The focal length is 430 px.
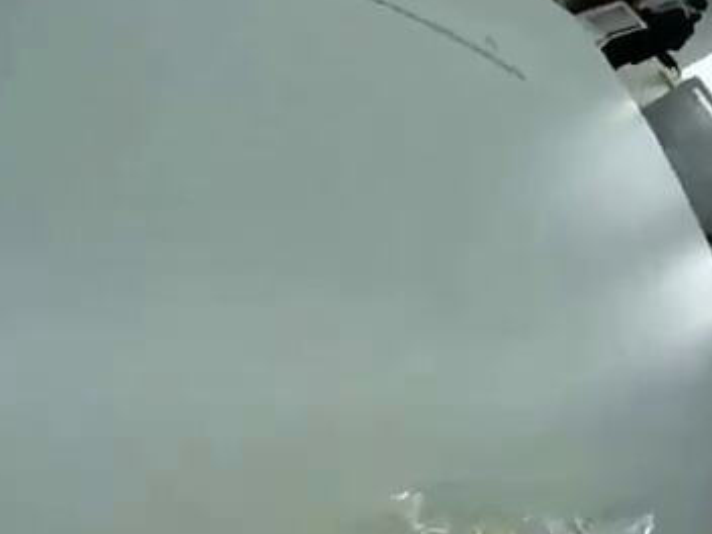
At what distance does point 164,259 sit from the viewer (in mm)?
125

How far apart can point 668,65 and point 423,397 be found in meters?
4.542

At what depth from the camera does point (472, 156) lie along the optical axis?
0.231 m

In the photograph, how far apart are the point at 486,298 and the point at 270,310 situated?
98mm

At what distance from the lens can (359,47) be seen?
234 millimetres

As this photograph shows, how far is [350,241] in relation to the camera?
0.162 meters

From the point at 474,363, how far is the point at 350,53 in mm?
183

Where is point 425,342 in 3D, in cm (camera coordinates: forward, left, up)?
(15.5, -2.6, -2.8)

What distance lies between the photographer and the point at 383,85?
0.735 ft

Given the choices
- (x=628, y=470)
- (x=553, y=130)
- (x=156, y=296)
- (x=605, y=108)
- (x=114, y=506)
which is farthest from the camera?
(x=605, y=108)

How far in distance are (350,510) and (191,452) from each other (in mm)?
50

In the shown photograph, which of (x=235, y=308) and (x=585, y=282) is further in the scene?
(x=585, y=282)

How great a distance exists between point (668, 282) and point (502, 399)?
0.920 feet

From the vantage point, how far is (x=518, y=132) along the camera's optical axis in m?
0.281

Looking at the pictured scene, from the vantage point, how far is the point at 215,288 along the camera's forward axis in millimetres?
129

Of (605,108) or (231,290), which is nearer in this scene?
(231,290)

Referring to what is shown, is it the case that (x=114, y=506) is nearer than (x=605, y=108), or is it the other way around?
(x=114, y=506)

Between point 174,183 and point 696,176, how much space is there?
1.407 metres

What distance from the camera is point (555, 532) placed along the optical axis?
5.36 inches

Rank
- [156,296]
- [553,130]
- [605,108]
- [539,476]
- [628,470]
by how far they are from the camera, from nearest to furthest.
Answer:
[156,296] → [539,476] → [628,470] → [553,130] → [605,108]

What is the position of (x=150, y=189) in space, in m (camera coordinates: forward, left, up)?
(0.134, 0.071, 0.029)

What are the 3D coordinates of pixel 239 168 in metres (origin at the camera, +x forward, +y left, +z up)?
(0.154, 0.044, 0.037)

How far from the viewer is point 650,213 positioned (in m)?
0.375
